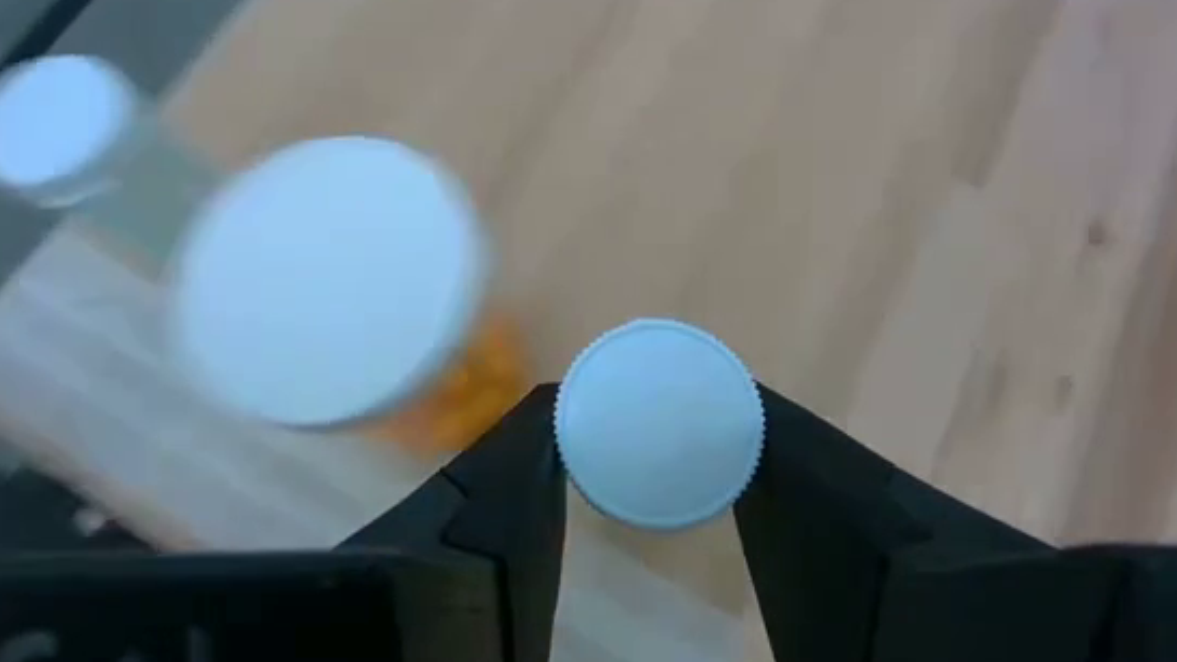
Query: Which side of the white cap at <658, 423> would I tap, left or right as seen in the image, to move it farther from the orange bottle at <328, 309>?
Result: left
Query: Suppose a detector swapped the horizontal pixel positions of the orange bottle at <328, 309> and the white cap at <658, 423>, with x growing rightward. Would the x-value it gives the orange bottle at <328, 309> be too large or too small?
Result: too large
